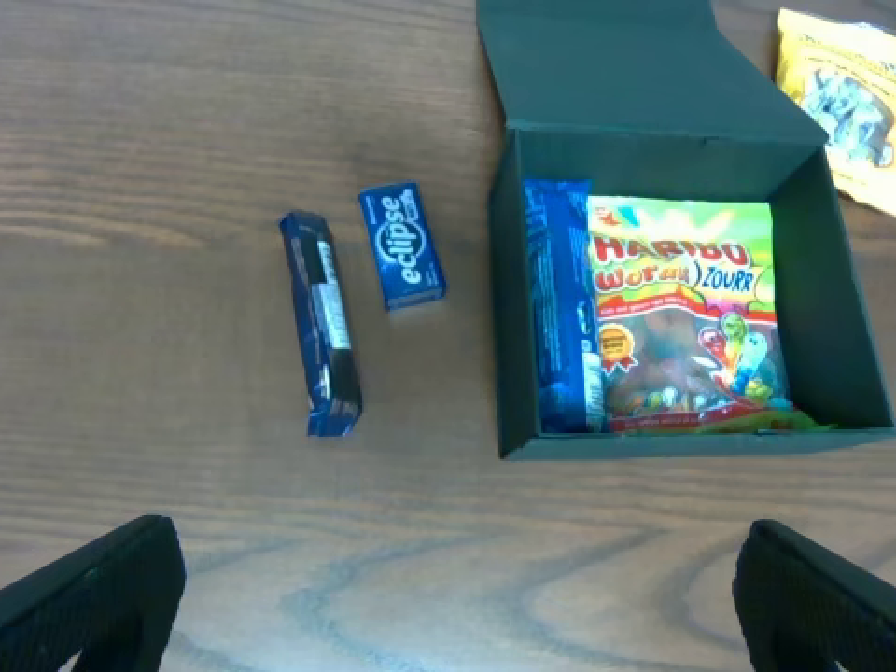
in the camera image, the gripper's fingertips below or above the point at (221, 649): above
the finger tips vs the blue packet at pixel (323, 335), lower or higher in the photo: lower
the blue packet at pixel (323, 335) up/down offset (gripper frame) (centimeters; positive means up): -8.0
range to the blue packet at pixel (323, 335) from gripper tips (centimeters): 26.6
